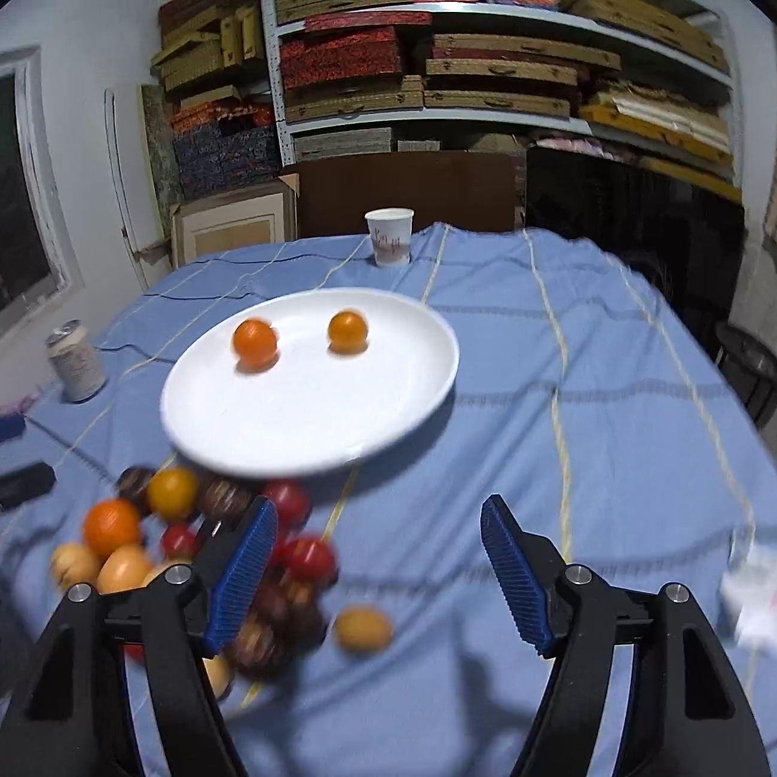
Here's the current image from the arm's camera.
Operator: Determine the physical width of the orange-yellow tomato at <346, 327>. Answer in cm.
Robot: 3.6
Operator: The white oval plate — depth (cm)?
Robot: 29.0
